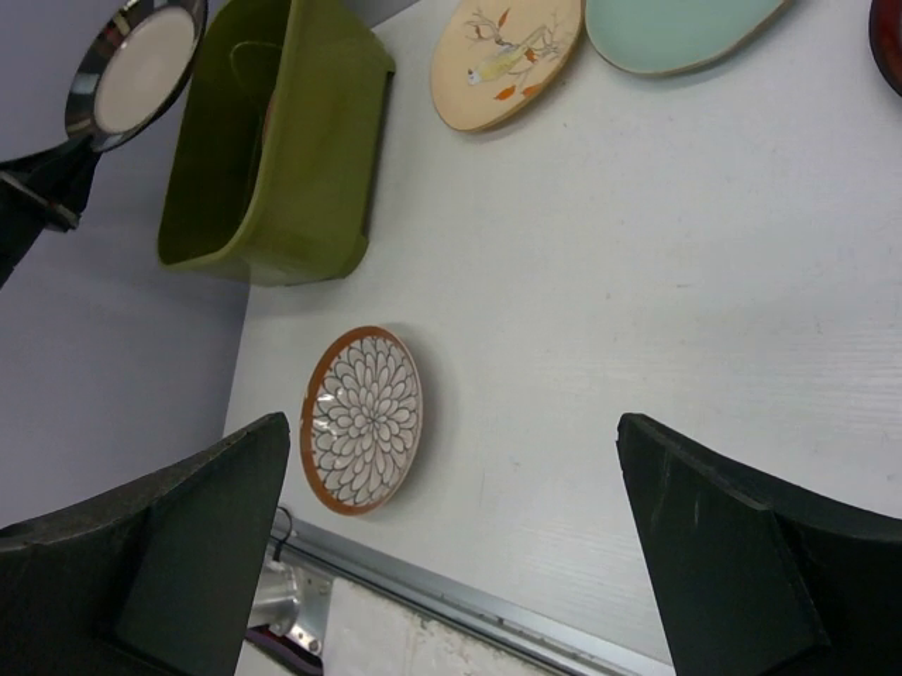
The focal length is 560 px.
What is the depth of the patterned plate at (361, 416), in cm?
59.6
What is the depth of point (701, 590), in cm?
10.0
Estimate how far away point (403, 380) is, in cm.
58.8
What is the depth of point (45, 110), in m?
0.717
